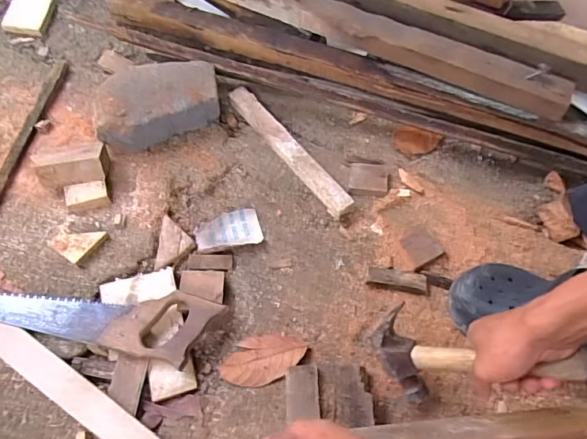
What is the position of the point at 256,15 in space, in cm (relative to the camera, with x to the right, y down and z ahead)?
(-6.8, -37.6, 84.6)

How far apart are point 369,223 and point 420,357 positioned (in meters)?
0.249

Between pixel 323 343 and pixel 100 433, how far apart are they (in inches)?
11.51

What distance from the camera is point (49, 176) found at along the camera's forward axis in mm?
688

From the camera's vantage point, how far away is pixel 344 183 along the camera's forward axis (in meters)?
0.730

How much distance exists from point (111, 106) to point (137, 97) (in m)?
0.042

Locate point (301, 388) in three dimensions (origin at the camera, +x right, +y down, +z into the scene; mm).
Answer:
(9, 196, 535)

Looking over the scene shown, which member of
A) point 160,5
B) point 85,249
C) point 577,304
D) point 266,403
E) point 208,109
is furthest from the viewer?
point 160,5

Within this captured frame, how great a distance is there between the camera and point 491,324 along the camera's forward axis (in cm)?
43.6

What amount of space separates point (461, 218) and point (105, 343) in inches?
21.29

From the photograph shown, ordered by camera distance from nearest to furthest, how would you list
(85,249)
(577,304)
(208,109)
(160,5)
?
(577,304), (85,249), (208,109), (160,5)

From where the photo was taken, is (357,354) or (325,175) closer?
(357,354)

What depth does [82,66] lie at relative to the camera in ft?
2.859

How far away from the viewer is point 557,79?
2.395ft

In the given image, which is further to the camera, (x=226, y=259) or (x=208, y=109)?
(x=208, y=109)

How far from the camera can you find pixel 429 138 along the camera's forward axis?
79.6 centimetres

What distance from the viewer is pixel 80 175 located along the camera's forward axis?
0.694 m

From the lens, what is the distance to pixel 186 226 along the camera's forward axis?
2.365 ft

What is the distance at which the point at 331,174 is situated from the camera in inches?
29.03

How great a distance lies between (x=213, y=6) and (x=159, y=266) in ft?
1.803

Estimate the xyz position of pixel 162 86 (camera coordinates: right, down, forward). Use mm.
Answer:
(-211, -215, 743)

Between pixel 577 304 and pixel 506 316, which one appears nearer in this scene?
pixel 577 304

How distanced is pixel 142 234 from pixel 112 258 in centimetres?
5.4
